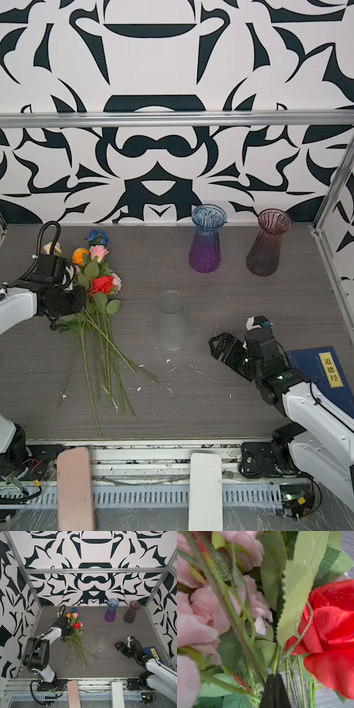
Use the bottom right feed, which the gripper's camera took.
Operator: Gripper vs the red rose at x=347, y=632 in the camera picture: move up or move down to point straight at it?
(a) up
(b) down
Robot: a
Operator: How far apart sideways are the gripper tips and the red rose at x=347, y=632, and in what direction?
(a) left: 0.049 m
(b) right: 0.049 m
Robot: b
